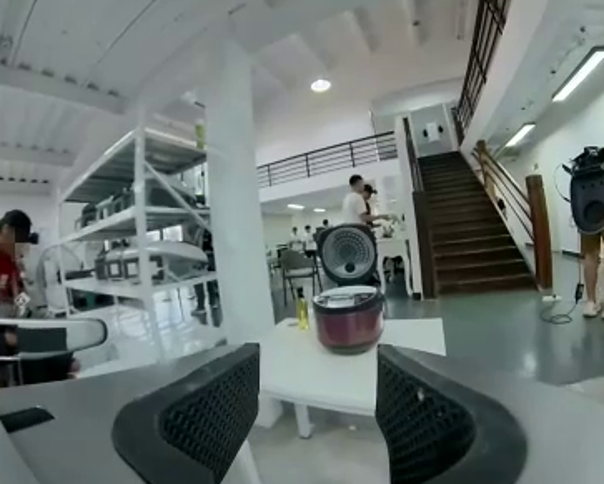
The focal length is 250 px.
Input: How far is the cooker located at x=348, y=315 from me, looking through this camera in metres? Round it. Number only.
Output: 0.8
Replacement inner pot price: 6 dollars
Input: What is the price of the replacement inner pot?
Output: 6 dollars
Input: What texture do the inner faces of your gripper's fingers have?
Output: A bumpy, grid-like texture
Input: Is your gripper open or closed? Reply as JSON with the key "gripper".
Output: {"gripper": "open"}
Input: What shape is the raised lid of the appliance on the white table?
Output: Roughly round
